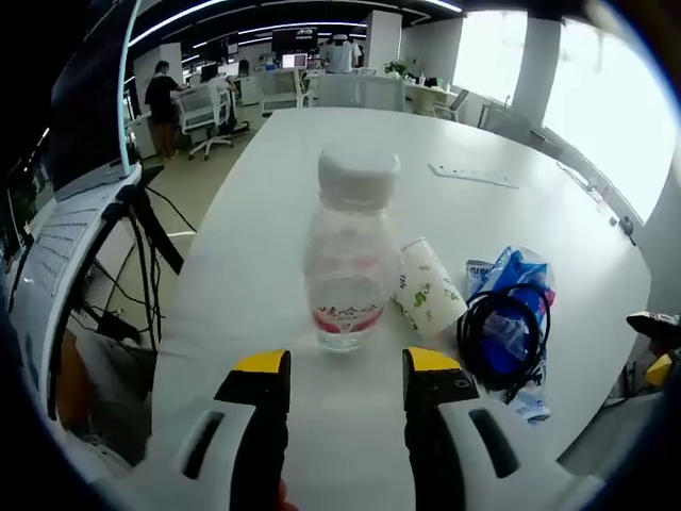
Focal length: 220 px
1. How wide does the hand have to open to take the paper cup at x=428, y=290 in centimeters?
5.1 centimeters.
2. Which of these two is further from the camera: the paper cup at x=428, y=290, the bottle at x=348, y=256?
The paper cup.
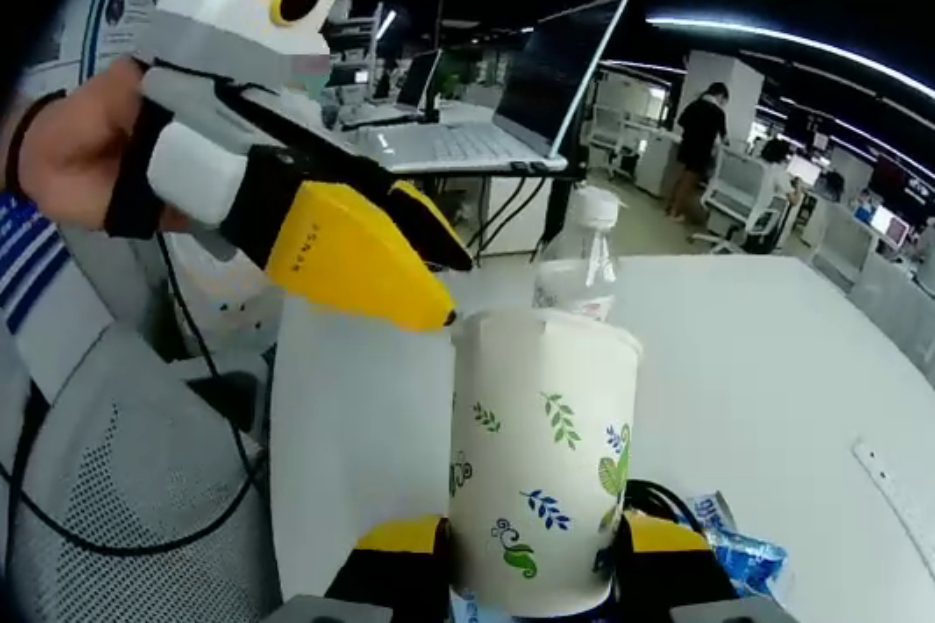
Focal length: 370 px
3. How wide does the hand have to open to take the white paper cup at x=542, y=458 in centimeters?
4.9 centimeters.
